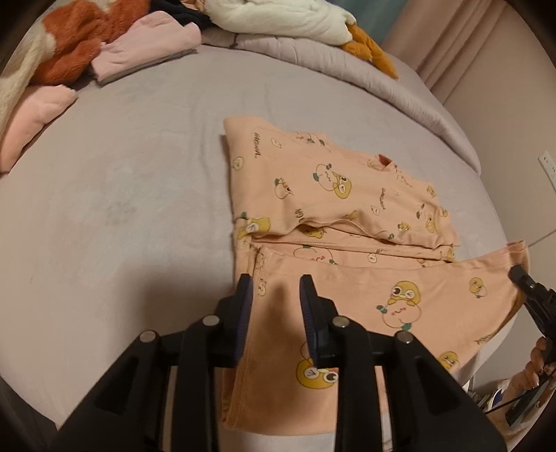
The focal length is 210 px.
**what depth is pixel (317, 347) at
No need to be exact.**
about 3 inches

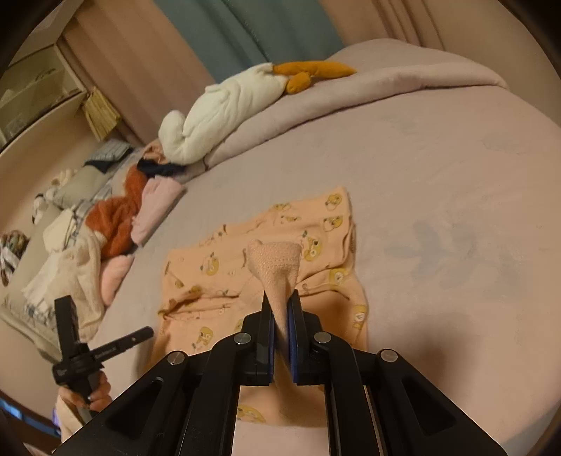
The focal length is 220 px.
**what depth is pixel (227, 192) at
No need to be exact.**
about 20 inches

